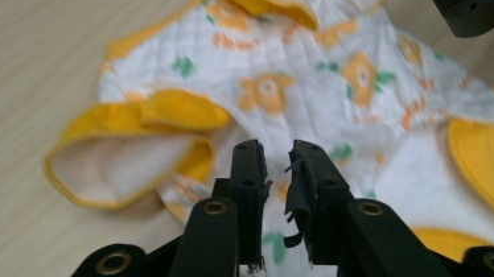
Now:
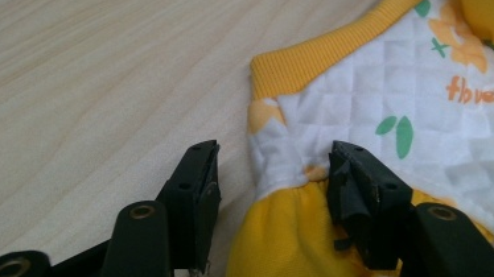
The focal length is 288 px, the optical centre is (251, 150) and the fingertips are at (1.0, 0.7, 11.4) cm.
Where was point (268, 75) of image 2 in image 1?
[108, 50]
